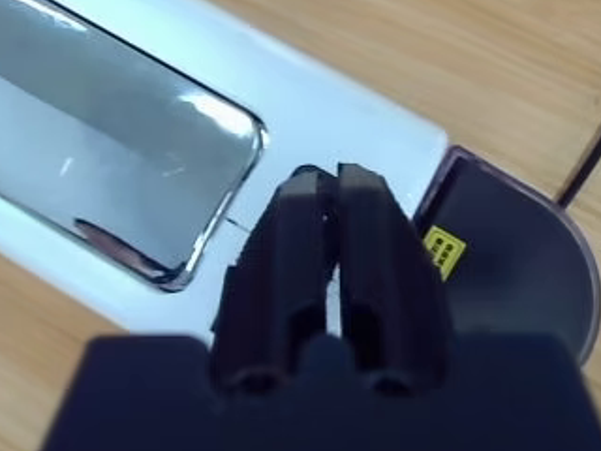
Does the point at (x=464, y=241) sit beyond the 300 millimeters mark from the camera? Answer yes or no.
no

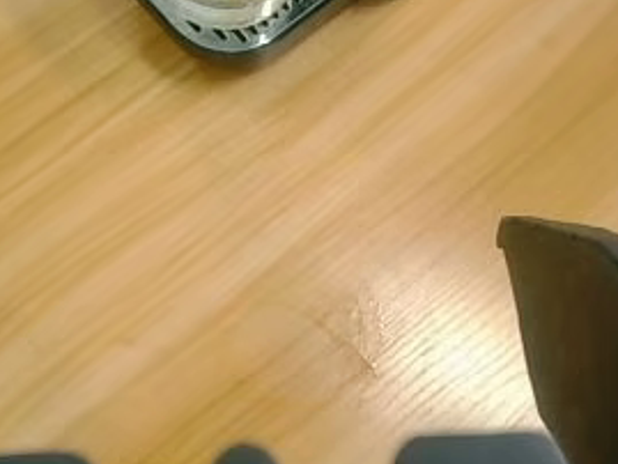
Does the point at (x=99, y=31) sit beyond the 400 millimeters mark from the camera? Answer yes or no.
no

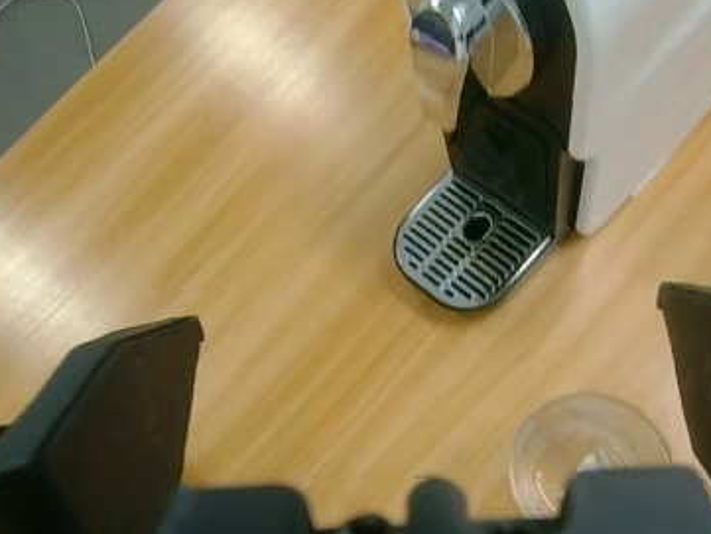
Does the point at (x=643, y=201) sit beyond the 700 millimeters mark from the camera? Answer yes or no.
no

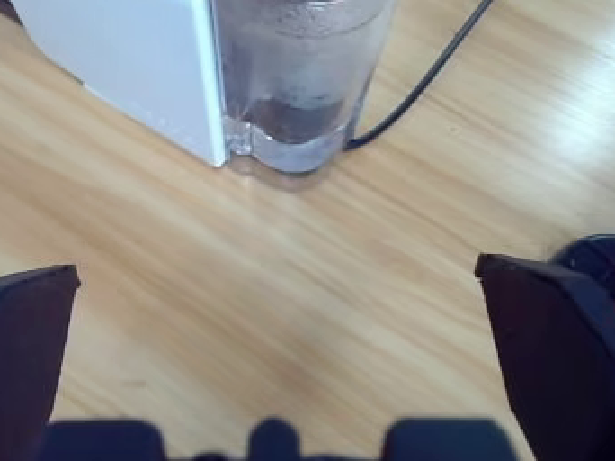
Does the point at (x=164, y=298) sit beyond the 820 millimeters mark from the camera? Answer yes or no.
no

